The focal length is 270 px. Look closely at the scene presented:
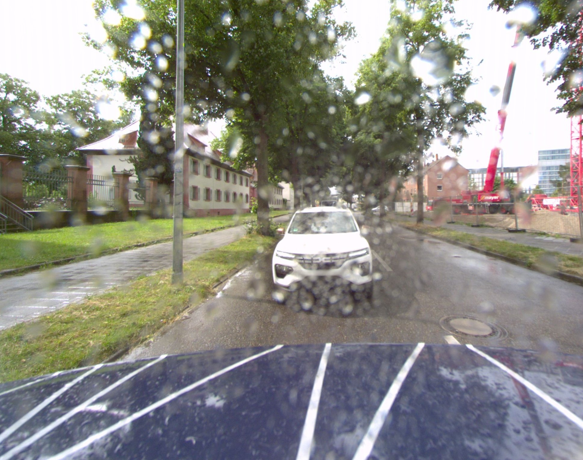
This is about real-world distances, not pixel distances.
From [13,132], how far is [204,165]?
1858cm

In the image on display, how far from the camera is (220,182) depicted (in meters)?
38.7

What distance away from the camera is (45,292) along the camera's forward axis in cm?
579

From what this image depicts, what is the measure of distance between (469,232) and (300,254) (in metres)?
12.8

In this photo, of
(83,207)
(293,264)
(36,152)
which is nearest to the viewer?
(293,264)

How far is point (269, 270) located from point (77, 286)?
4.24m

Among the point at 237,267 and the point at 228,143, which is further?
the point at 228,143

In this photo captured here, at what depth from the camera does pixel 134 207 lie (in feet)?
91.4

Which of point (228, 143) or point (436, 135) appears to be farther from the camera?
point (228, 143)

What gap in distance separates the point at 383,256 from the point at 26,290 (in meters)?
8.17

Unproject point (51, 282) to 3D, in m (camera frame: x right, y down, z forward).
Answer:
(-4.80, 1.03, 6.47)

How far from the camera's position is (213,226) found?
17706 millimetres

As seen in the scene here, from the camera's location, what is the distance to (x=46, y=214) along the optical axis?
54.4 ft

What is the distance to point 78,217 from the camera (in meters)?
18.4

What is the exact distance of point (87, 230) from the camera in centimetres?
1632

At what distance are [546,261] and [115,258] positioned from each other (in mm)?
11753

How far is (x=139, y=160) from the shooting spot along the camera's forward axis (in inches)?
1029

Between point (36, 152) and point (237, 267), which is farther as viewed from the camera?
point (36, 152)

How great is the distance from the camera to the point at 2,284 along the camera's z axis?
6.23m

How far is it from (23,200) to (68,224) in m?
2.39

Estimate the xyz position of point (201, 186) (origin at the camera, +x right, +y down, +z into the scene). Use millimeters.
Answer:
(-10150, -5167, 33627)

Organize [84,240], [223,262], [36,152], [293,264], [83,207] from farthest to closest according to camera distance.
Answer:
[36,152] > [83,207] > [84,240] > [223,262] > [293,264]

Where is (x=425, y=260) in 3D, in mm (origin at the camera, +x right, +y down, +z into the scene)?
(4044, 921, 7820)
